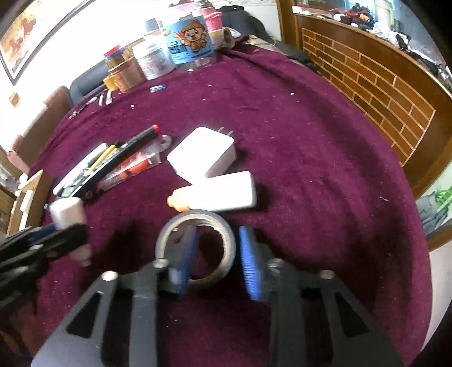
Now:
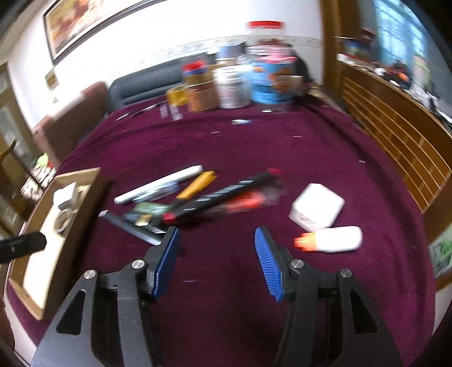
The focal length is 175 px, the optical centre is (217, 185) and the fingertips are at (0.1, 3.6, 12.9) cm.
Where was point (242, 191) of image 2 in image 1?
[123, 156]
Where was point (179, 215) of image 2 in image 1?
[77, 192]
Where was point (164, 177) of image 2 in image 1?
[81, 161]
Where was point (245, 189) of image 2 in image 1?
[125, 153]
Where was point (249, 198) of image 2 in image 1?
[132, 161]
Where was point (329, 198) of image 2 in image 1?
[215, 141]
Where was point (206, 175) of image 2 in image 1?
[109, 150]
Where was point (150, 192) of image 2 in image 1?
[73, 178]
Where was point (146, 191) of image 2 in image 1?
[71, 178]
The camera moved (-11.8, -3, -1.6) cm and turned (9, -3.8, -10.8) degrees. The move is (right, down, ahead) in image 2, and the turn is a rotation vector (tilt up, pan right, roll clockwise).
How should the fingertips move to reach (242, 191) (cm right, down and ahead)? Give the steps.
In image 1: (123, 156)
Lens distortion: too large to triangulate
Depth by eye ≈ 20.1 cm
Right of the camera = (x - centre x) × depth / focal length = (242 - 217) × 20.1 / 175 = 2.9 cm
Down from the camera = (y - centre y) × depth / focal length = (191 - 185) × 20.1 / 175 = 0.7 cm
From the fingertips = (right, down, depth) - fingertips = (2.9, 0.7, 20.1) - (0.1, 3.6, 12.9) = (2.8, -2.9, 7.2) cm
Is that point where the fingertips would close? no
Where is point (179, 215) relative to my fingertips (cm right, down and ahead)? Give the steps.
In image 1: (77, 192)
Lens distortion: too large to triangulate
Depth by eye ≈ 18.9 cm
Right of the camera ≈ -4.2 cm
Down from the camera ≈ 3.4 cm
From the fingertips = (right, down, depth) - fingertips = (-4.2, 3.4, 18.9) - (0.1, 3.6, 12.9) = (-4.3, -0.2, 6.0) cm
Is that point where the fingertips would close? no
